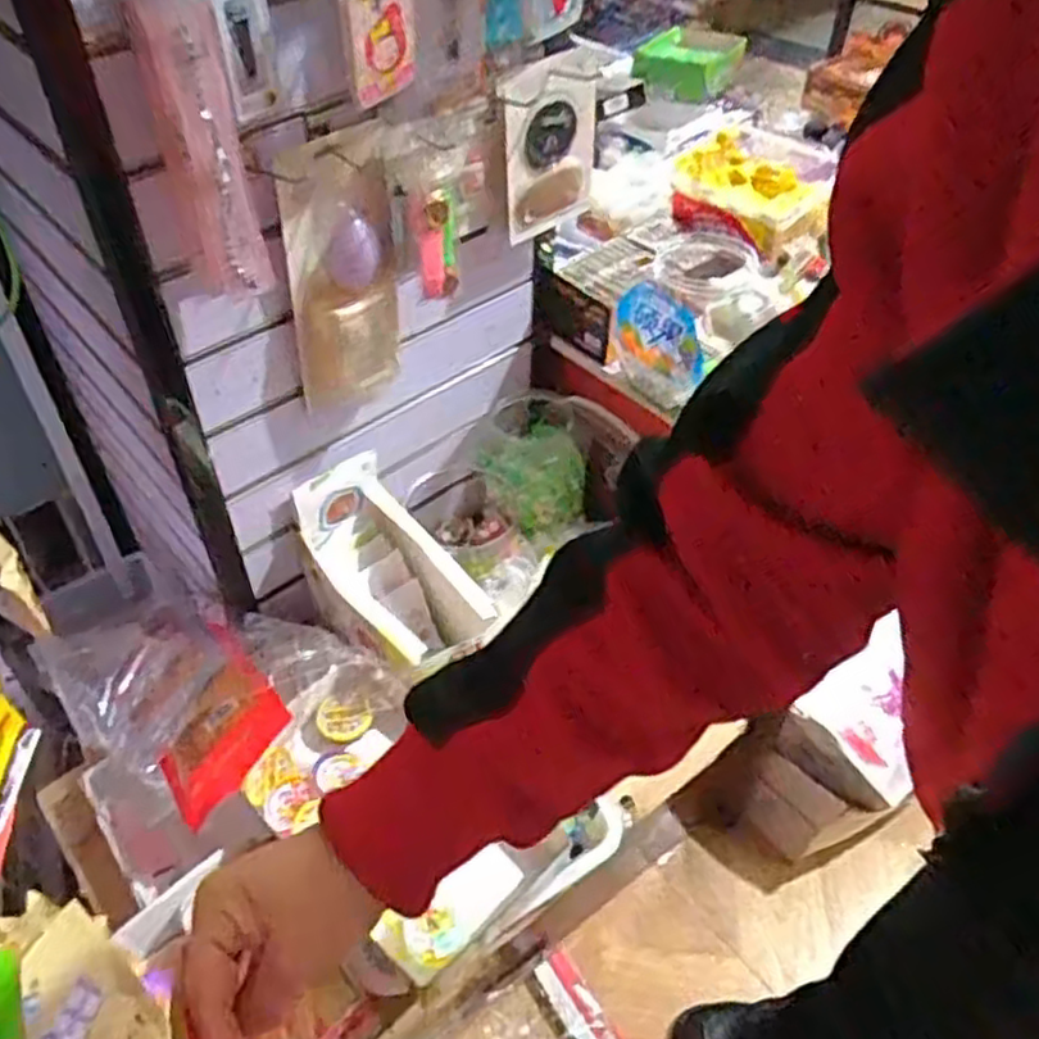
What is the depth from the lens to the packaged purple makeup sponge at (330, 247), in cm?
82.9
